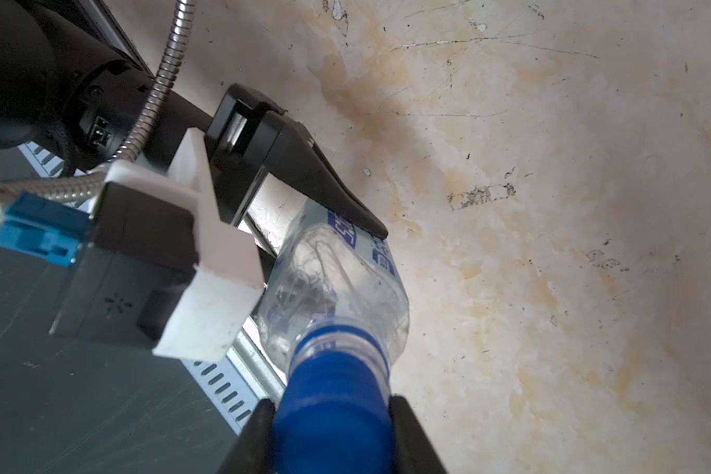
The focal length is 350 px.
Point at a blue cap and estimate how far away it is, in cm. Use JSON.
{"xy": [331, 421], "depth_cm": 7.5}
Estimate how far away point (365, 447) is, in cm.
7.6
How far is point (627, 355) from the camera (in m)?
0.327
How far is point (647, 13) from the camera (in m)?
0.283
